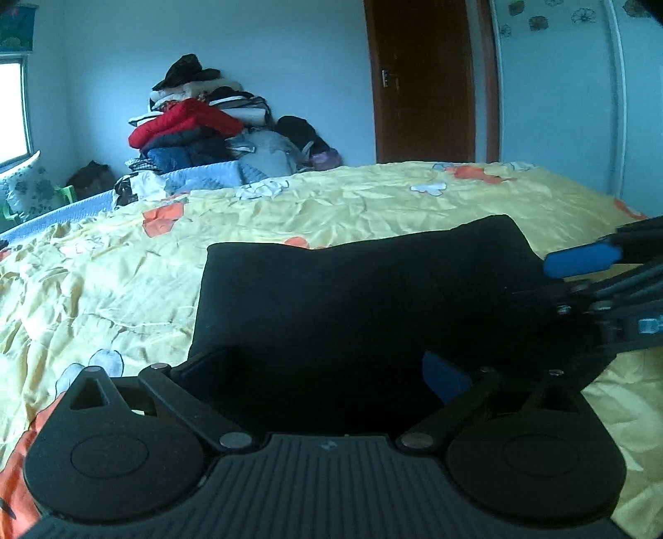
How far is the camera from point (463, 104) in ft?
7.083

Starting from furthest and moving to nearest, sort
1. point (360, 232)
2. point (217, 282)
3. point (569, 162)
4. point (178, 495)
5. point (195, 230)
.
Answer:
point (569, 162), point (195, 230), point (360, 232), point (217, 282), point (178, 495)

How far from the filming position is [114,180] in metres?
2.138

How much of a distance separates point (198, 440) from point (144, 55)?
2.876 meters

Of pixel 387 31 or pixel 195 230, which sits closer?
pixel 195 230

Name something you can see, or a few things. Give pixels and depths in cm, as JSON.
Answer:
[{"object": "ribbed grey housing", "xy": [327, 446], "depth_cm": 5.8}]

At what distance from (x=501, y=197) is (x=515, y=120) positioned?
1.111 meters

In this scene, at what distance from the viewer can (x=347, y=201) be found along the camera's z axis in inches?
16.74

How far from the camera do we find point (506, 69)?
102.9 centimetres

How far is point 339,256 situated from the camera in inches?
9.00

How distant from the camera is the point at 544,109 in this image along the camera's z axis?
0.875 meters

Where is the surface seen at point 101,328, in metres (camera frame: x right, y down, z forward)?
(-0.199, 0.044, 0.215)

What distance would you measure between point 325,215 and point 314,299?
0.221 m

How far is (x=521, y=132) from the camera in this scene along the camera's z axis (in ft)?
3.549

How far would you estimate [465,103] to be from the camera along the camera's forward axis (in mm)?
2158

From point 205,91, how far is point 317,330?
2041 mm

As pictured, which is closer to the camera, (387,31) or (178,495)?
(178,495)

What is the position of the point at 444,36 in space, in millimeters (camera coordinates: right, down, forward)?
(963, -2003, 1831)
